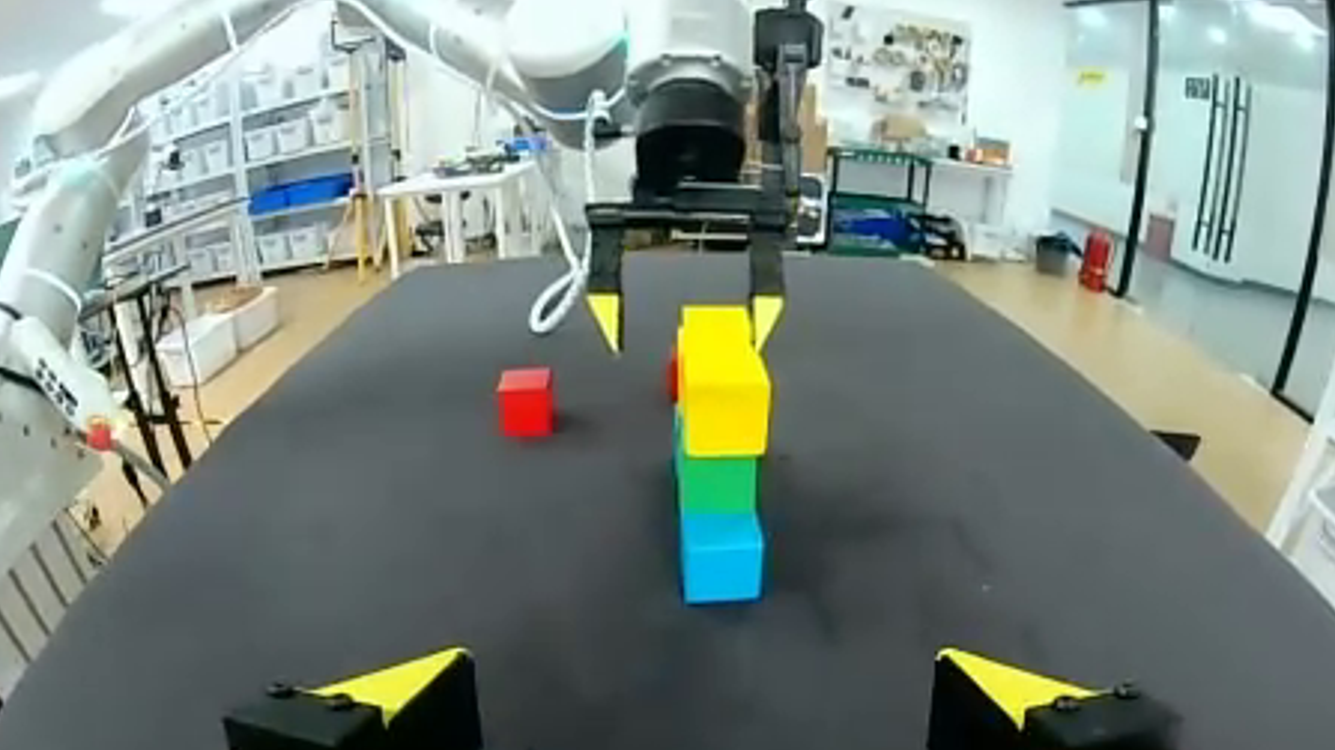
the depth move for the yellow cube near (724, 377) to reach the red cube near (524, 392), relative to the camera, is farther
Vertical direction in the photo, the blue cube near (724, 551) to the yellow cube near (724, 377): up.
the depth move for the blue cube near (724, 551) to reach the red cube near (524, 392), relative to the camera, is farther
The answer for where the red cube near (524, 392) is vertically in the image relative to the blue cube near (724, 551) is up.
